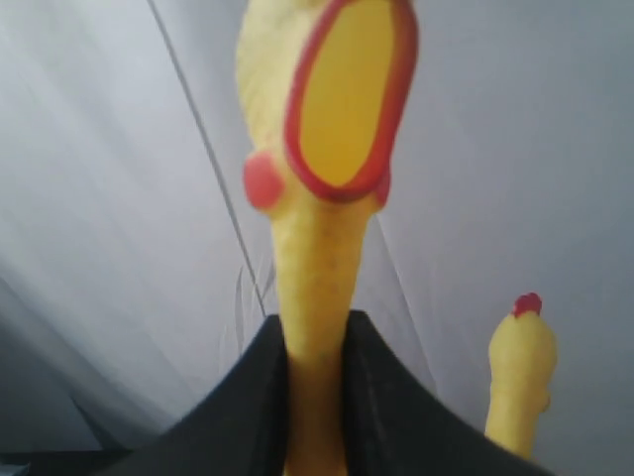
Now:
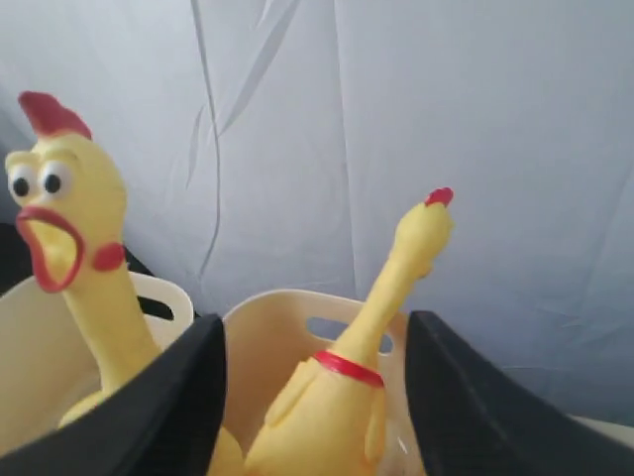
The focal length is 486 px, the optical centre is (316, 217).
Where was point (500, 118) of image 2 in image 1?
[564, 205]
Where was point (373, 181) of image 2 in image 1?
[441, 309]
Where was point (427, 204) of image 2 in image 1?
[517, 315]
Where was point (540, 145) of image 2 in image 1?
[621, 223]
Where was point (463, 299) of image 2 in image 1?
[592, 435]
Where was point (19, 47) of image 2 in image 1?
[59, 256]
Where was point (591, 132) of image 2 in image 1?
out of view
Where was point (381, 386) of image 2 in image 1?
out of view
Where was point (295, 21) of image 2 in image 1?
hidden
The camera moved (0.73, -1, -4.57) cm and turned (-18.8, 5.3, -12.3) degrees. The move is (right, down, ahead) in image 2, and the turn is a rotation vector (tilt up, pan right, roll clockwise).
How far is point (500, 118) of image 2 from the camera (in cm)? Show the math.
In image 1: (564, 205)
Lens distortion: small
With the camera's turn undone = (564, 205) rotated by (18.8, -5.3, 12.3) degrees = (533, 94)
Shift in x = 533 - 500 = 33 px
Pixels from centre = 533 - 316 = 217 px
Depth = (focal length × move right - pixels from centre × move ahead) / shift = (486 × 0.73 - 217 × (-4.57)) / 33 = (354.78 - (-991.69)) / 33 = 1346.47 / 33 = 40.8 cm
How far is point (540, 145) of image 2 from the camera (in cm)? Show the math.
In image 1: (621, 223)
Lens distortion: small
With the camera's turn undone = (621, 223) rotated by (18.8, -5.3, 12.3) degrees = (578, 124)
Shift in x = 578 - 540 = 38 px
Pixels from centre = 578 - 316 = 262 px
Depth = (focal length × move right - pixels from centre × move ahead) / shift = (486 × 0.73 - 262 × (-4.57)) / 38 = (354.78 - (-1197.34)) / 38 = 1552.12 / 38 = 40.8 cm
